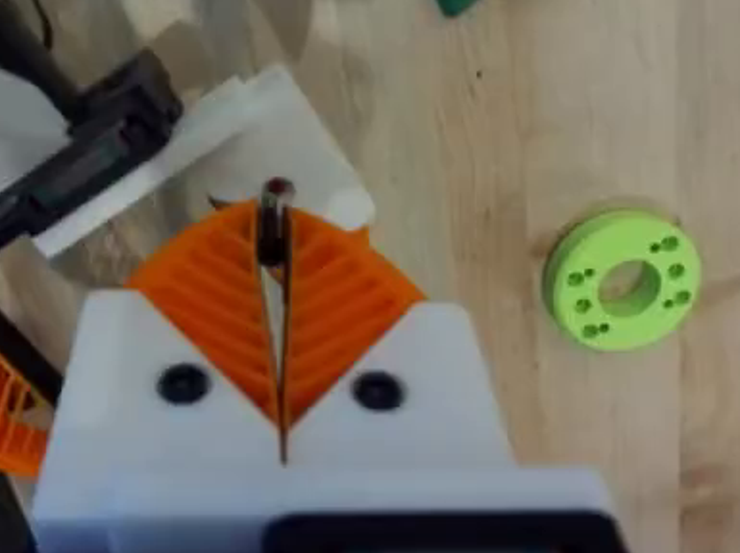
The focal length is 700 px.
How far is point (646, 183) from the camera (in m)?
0.416
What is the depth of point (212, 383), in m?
0.136
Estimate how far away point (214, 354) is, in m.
0.150
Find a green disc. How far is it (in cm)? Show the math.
Pixel: (614, 321)
Endpoints: (568, 334), (676, 226)
Apparent size = sqrt((676 - 568)^2 + (334 - 226)^2) = 153 px
Actual size ≈ 8.7 cm
Distance from the camera = focal length * actual size / apparent size = 700 * 8.7 / 153 = 39.8 cm
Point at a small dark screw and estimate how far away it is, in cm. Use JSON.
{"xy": [181, 386], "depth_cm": 13.7}
